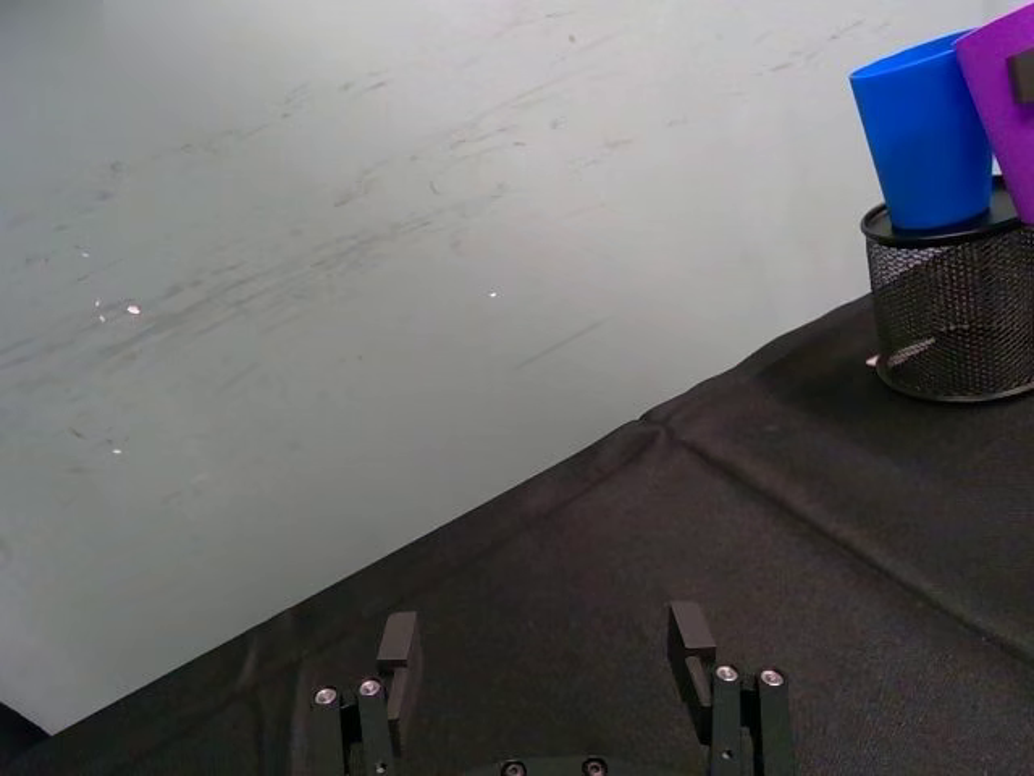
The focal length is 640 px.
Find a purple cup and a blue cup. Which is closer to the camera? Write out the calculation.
Purple cup: at (992, 49), depth ≈ 26.6 cm
Blue cup: at (921, 120), depth ≈ 29.5 cm
Depths: 26.6 < 29.5
Closer to the camera: purple cup
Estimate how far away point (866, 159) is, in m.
0.823
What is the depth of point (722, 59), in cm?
71.5
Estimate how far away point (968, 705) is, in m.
0.219
